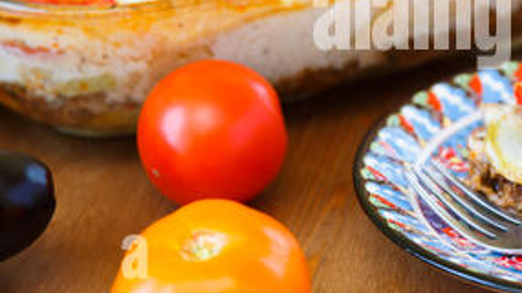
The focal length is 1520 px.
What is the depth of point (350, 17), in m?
0.742
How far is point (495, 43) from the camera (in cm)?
80.8
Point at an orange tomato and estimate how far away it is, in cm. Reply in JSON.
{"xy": [215, 257], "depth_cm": 55.9}
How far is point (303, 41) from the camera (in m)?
0.741
